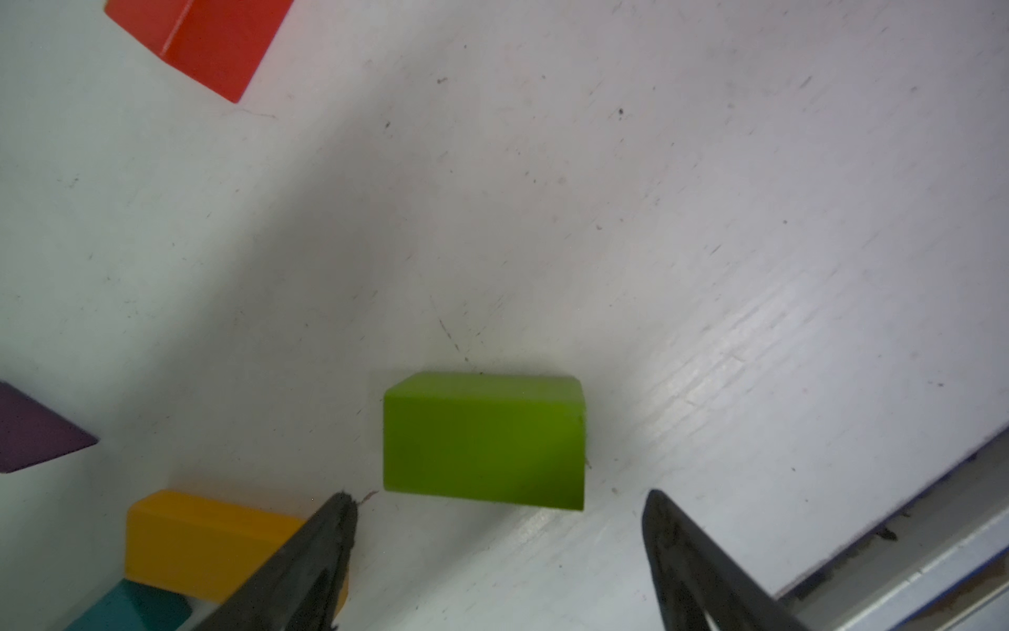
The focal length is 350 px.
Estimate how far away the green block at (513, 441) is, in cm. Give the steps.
Real size: about 5.9 cm
Edge pixels: (384, 436), (584, 444)
Size in pixels = sqrt((584 - 384)^2 + (444 - 436)^2) = 200 px
Distance = focal length * real size / size in pixels = 350 * 5.9 / 200 = 10.3 cm
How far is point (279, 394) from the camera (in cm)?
14.5
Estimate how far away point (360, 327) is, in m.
0.14
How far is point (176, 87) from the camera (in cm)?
14.5
